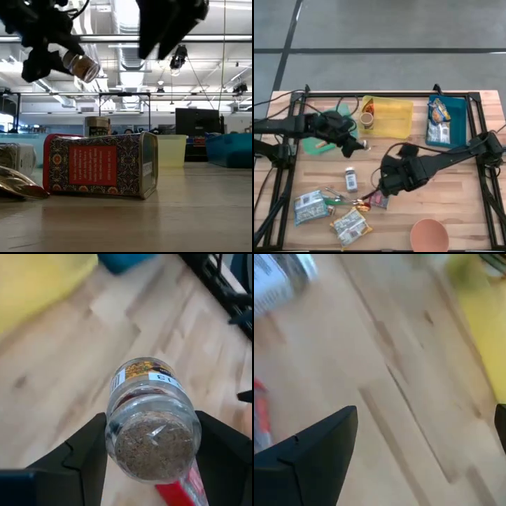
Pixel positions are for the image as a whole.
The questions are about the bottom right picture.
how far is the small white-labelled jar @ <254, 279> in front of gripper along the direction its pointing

13.0 centimetres more.

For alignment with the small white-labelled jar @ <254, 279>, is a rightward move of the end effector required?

No

